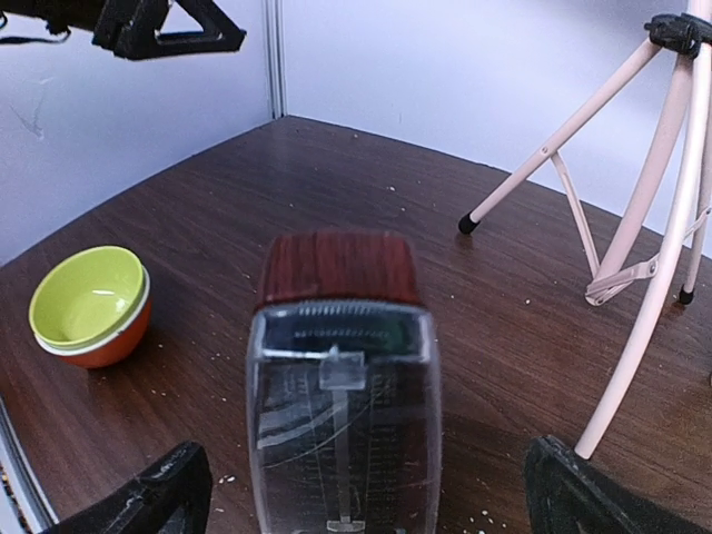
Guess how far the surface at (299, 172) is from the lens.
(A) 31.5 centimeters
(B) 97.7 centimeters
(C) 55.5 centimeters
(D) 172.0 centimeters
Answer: C
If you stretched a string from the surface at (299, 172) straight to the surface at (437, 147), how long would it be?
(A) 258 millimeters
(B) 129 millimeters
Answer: A
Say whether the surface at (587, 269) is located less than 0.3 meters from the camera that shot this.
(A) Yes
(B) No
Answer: B
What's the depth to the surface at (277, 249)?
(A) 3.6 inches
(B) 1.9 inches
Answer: A
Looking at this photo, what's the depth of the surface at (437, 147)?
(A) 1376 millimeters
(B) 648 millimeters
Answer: B
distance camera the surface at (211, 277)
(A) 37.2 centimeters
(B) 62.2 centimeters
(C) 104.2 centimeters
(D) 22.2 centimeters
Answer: A
